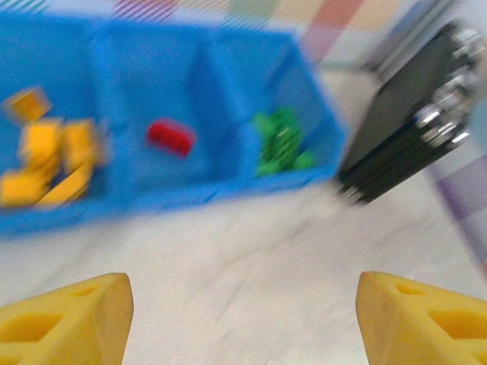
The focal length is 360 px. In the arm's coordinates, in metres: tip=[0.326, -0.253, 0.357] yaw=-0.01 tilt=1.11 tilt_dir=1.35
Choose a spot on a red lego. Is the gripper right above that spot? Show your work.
Red lego: pixel (167, 133)
Going straight down, the gripper lands: below the image
Error right in the image: about 0.014 m
Error up in the image: about 0.278 m
Image right, in the arm's axes = (cos(yaw), sin(yaw)) = (cos(-0.01), sin(-0.01)) = (1.000, -0.010)
Image up, in the arm's axes = (-sin(yaw), cos(yaw)) = (0.010, 1.000)
Move = error right * image right + error up * image up = 0.014 * (1.000, -0.010) + 0.278 * (0.010, 1.000) = (0.017, 0.278) m
New position = tip + move = (0.326, -0.253) + (0.017, 0.278) = (0.343, 0.025) m
Distance to move = sqrt(0.017^2 + 0.278^2) = 0.279 m
Lined up (within 0.02 m)? 0.279 >= 0.02, so no
